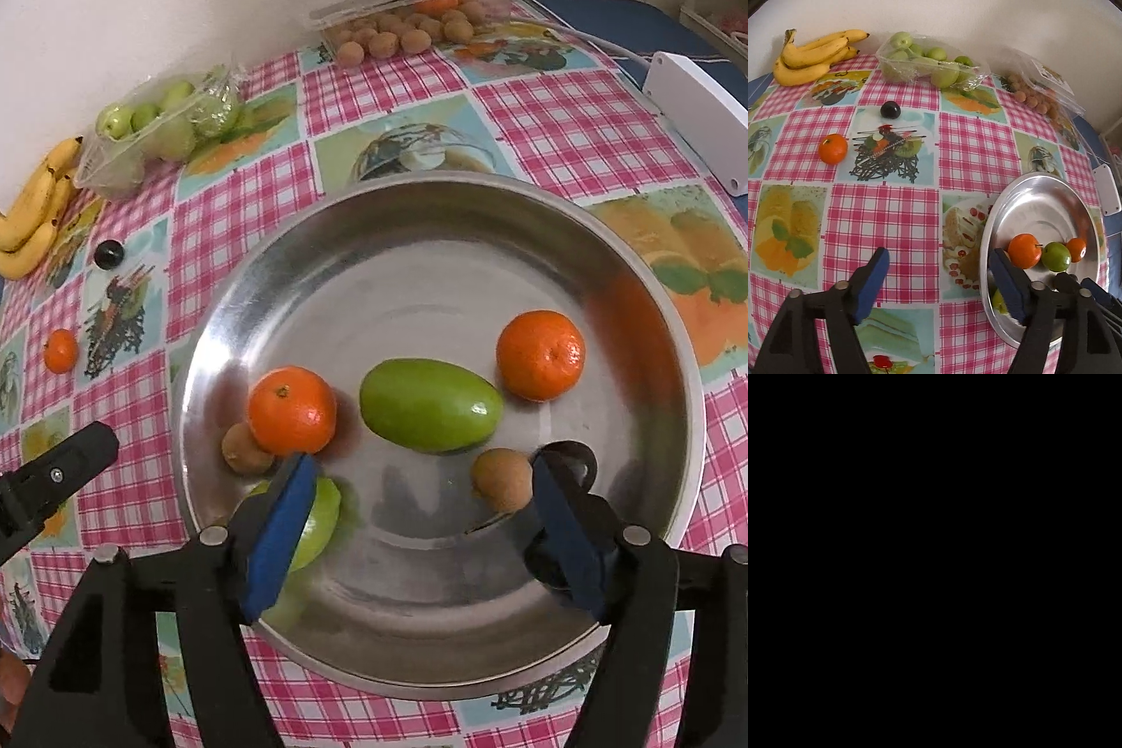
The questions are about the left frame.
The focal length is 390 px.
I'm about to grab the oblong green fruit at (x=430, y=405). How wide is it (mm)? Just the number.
37
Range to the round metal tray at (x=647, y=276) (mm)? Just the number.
145
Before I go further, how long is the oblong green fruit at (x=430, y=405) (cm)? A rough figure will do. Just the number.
6
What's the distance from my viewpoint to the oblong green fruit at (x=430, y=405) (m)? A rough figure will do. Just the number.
0.15
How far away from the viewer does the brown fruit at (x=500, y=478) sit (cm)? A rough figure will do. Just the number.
14
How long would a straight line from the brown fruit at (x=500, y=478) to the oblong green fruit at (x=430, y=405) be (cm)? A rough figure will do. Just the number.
4
